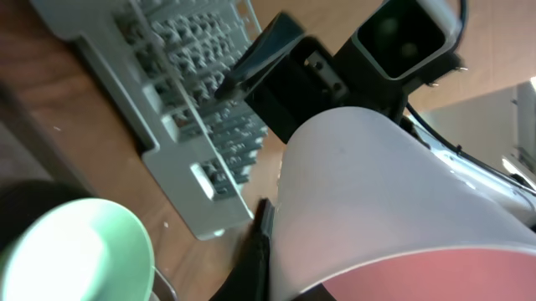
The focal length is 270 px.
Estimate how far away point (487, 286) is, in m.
0.078
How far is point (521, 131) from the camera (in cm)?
162.8
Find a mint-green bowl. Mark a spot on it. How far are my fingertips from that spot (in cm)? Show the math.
Where the fingertips would meet: at (267, 247), depth ~ 9.5 cm
Mint-green bowl: at (80, 256), depth ~ 25.0 cm
Ahead = object depth - fingertip depth = 25.0 - 9.5 = 15.5 cm
Right of the fingertips ~ -17.5 cm
Down from the fingertips ~ 6.4 cm
Total distance = sqrt(ahead**2 + right**2 + down**2) = sqrt(15.5**2 + (-17.5)**2 + 6.4**2) = 24.2 cm
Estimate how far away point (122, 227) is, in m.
0.267
